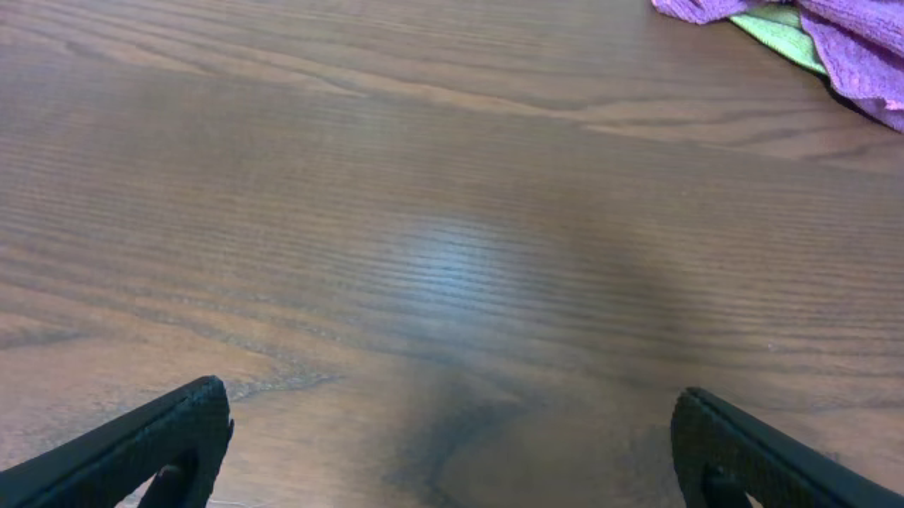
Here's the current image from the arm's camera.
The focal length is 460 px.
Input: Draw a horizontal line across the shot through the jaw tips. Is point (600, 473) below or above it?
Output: below
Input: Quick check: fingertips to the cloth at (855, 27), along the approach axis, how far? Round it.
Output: 30 centimetres
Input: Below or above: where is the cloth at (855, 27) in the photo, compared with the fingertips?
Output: above
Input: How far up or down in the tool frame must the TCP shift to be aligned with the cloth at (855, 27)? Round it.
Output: 8 centimetres up
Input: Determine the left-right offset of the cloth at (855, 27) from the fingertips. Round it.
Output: 29 centimetres to the right
